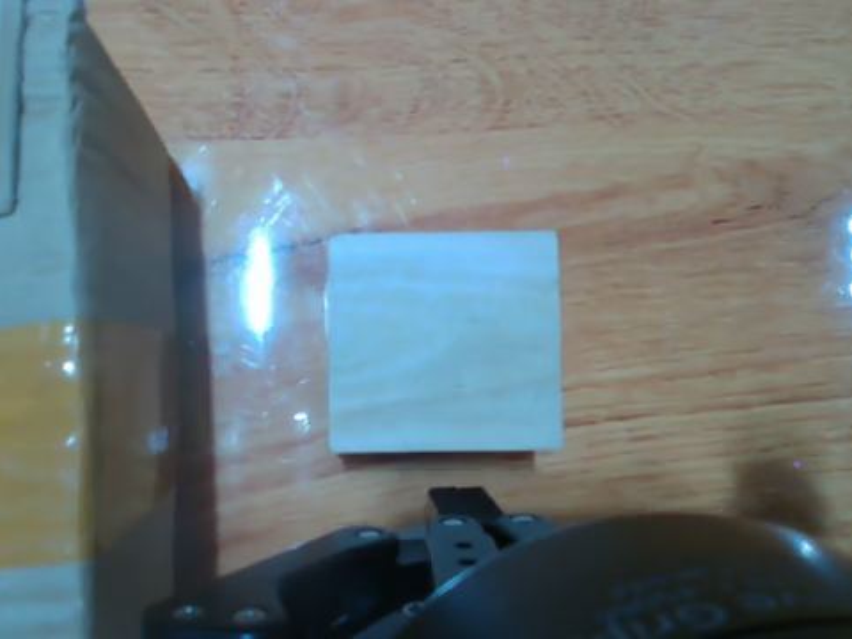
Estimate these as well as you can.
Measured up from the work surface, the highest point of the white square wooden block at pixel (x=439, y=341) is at six centimetres.
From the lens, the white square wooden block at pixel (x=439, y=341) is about twenty-one centimetres away.
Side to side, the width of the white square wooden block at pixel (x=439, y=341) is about six centimetres.
